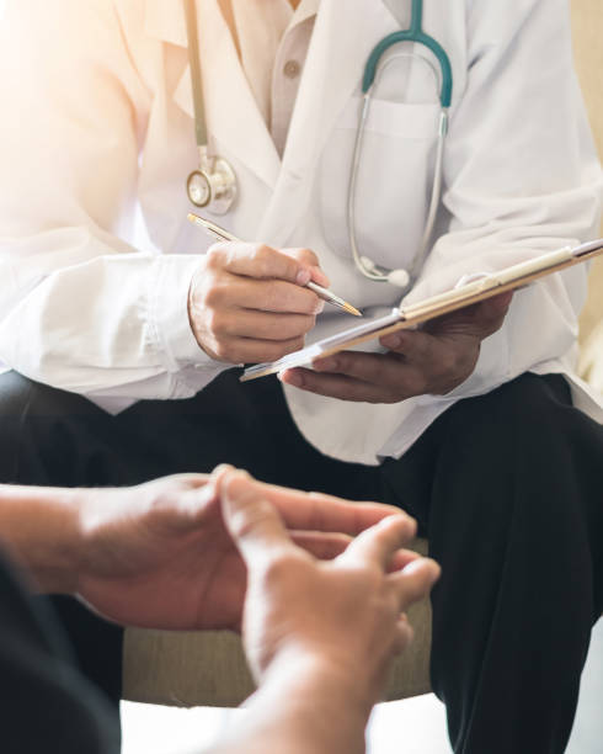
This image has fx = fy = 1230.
[request] Give me the range from the camera to the gold pen. Answer in centimetres. Just the number.
[reply] 80.2
[request] The spot at pixel x=511, y=248 from the stethoscope chest piece at x=213, y=184, distance? Answer in centimetres. Just the number.
[reply] 22.7
[request] Tell me the distance between the camera and the stethoscope chest piece. Answer in centimetres. Just the number.
[reply] 92.6
